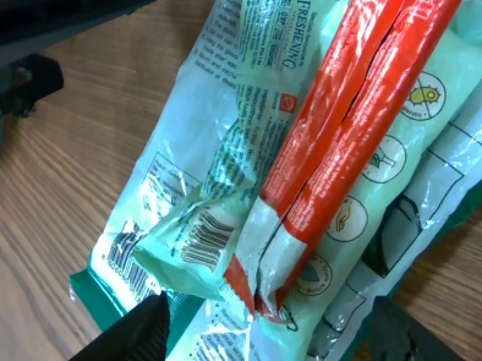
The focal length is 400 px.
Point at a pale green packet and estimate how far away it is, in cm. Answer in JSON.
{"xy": [472, 43], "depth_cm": 10.4}
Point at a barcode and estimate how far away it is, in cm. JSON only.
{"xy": [212, 233], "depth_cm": 13.2}
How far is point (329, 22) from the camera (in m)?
0.114
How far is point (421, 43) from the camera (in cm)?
9.1
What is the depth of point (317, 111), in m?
0.107
